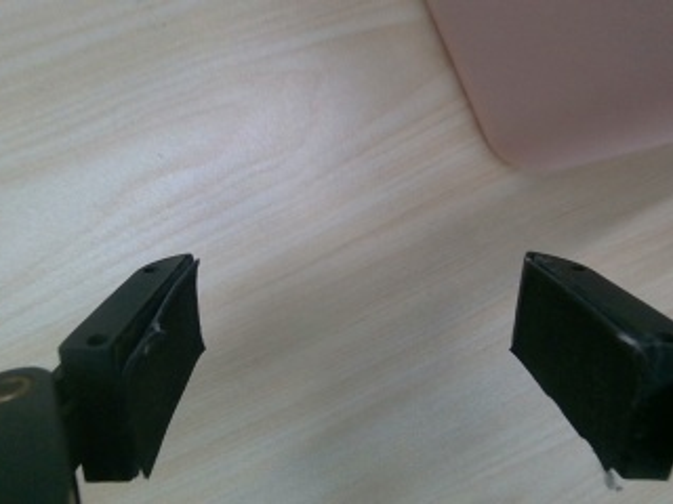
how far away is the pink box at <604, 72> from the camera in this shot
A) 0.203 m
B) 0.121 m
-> B) 0.121 m
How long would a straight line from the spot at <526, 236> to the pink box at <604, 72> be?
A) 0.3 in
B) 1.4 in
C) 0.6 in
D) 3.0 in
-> D) 3.0 in
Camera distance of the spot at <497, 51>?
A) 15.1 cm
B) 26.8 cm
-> A) 15.1 cm
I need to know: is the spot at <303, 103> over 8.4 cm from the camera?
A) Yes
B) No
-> A) Yes
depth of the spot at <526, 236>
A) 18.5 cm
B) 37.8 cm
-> A) 18.5 cm
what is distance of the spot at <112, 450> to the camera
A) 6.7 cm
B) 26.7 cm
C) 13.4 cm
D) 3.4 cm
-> A) 6.7 cm
